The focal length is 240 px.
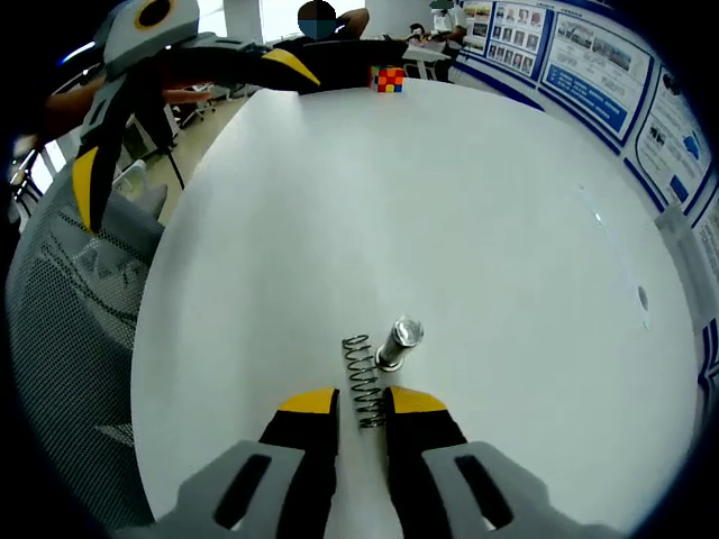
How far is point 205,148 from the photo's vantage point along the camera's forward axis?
1.757 meters

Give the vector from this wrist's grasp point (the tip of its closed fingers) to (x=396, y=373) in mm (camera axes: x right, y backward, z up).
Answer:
(14, -1, 8)

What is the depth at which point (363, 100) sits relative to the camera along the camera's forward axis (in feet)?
1.105

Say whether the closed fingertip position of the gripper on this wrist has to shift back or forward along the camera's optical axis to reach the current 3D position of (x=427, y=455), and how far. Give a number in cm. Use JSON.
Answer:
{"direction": "back", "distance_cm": 7.5}

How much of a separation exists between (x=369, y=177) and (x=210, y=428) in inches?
9.41

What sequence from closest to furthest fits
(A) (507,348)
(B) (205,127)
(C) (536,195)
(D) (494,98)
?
(A) (507,348) → (C) (536,195) → (D) (494,98) → (B) (205,127)

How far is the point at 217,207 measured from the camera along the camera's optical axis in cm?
19.5

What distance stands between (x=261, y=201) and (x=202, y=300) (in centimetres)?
10.3

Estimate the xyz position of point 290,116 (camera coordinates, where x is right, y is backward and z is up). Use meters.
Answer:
(-0.118, -0.303, 0.260)

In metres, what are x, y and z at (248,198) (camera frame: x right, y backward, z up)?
(-0.110, -0.199, 0.076)

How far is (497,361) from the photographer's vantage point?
0.419 ft

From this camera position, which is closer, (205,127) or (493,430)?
(493,430)

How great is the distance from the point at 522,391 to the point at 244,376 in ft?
0.579

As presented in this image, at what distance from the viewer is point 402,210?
189 millimetres

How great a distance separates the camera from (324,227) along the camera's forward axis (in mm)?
179

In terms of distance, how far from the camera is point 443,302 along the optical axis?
0.148m

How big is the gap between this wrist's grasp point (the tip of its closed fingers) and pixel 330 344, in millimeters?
34

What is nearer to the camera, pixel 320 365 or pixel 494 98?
pixel 320 365

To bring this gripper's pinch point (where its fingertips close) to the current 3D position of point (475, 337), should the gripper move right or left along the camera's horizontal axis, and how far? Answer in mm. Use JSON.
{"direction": "right", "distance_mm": 67}

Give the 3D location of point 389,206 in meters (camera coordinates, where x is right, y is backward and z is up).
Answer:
(0.021, -0.192, 0.060)

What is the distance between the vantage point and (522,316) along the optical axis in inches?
5.62

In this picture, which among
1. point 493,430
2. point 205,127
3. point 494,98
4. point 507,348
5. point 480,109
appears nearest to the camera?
point 493,430

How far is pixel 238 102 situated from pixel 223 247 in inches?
155.34

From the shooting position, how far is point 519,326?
13.9cm

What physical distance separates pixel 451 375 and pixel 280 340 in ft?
0.342

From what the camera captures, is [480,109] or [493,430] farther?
[480,109]

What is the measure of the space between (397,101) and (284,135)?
221 mm
